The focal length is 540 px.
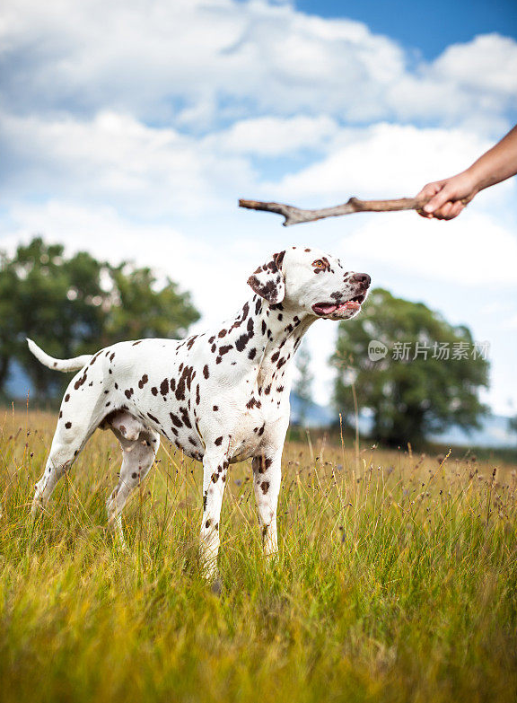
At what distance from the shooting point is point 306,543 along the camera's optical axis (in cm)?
422

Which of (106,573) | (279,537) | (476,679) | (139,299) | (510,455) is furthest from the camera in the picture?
(139,299)

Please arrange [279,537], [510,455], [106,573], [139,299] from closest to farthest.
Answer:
[106,573]
[279,537]
[510,455]
[139,299]

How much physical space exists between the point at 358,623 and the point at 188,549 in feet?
4.82

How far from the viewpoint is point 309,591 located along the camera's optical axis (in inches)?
129

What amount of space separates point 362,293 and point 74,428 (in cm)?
313

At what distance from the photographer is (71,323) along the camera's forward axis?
144 feet

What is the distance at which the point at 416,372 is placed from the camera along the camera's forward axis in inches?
1634

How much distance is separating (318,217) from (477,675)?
2.42m

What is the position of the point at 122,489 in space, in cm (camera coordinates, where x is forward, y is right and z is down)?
(547, -137, 139)

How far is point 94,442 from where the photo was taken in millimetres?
7706

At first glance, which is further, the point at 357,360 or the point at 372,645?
the point at 357,360

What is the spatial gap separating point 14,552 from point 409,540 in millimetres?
2945

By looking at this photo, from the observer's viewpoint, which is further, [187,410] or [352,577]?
[187,410]

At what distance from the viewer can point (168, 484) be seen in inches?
196

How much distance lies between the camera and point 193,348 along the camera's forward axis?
15.6 feet

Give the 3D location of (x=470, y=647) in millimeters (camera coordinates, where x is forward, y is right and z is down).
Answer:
(2922, 1136, 1585)

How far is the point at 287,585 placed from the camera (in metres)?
3.50

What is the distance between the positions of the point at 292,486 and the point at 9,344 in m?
41.7

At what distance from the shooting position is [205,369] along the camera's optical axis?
4.44 metres

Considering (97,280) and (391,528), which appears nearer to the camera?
(391,528)

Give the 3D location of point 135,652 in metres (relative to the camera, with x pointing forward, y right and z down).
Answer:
(2.61, -0.59, 1.44)

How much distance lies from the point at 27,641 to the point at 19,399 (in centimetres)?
3914
